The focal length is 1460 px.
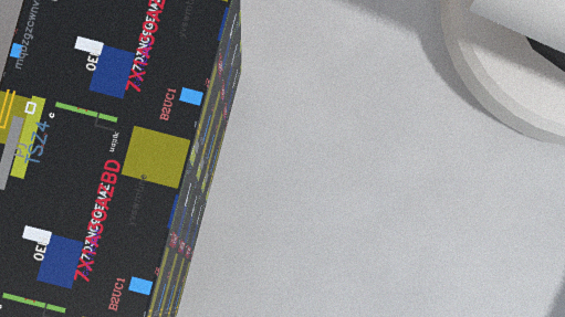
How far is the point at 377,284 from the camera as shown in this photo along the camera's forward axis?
621 mm

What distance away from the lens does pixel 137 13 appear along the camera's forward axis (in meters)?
0.429

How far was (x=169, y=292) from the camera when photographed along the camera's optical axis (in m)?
0.513

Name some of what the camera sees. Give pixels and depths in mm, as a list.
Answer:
- box [87,191]: 424 mm

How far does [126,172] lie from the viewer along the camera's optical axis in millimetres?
424

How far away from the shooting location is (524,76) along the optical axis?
1.953 ft

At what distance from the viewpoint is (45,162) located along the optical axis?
0.424 meters

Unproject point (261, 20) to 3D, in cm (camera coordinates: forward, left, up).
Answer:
(63.0, 0.9, 5.9)

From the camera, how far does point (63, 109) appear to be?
0.426 m

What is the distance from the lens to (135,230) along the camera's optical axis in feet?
1.387
